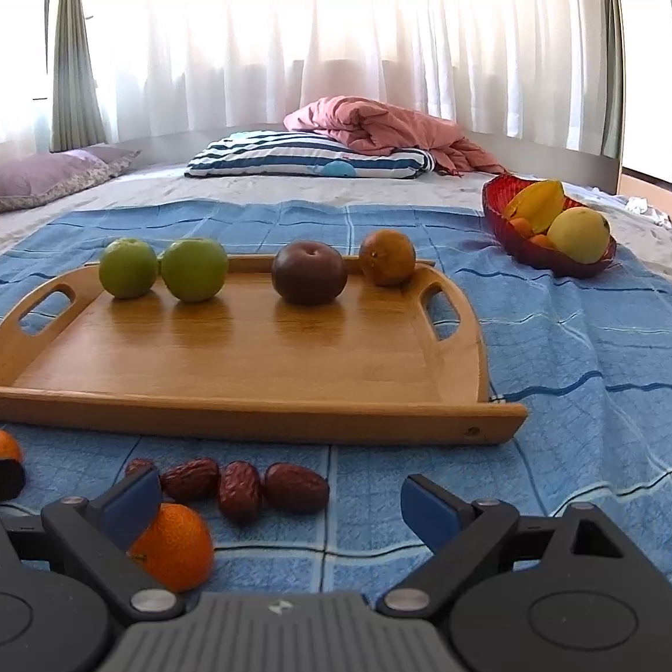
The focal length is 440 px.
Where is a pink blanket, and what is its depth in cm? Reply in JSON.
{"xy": [381, 131], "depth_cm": 104.8}
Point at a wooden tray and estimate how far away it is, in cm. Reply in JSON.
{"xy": [229, 373], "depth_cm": 28.4}
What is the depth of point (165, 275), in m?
0.360
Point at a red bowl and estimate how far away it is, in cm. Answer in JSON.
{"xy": [549, 257], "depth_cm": 46.0}
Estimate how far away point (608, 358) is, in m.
0.292
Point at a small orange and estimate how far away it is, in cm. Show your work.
Location: (386, 257)
Opposite edges: (357, 257), (416, 257)
Apparent size = 416 - 357 = 59 px
Physical size ≈ 5.4 cm
Distance from the camera = focal length · physical size / apparent size = 440 · 5.4 / 59 = 40.3 cm
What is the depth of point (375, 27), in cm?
125.6
